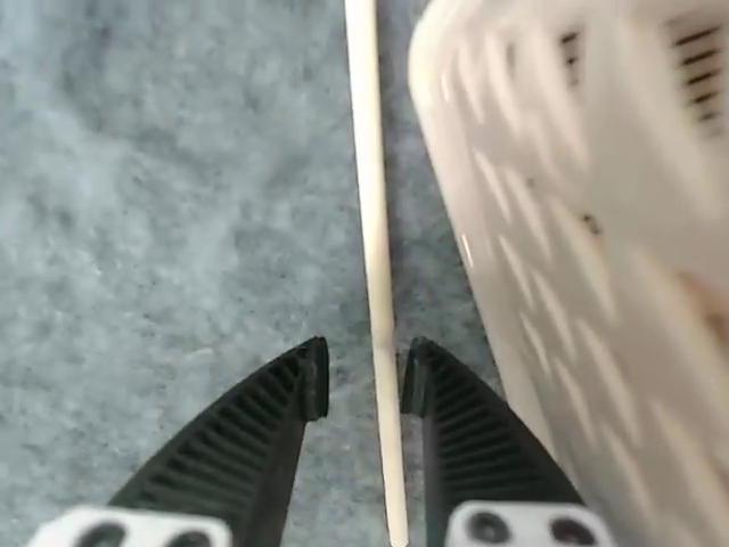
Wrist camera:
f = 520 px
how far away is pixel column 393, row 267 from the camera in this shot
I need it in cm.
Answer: about 13.4 cm
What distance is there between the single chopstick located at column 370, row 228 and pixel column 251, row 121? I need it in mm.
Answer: about 37 mm
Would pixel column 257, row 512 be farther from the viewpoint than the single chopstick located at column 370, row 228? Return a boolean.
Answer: false
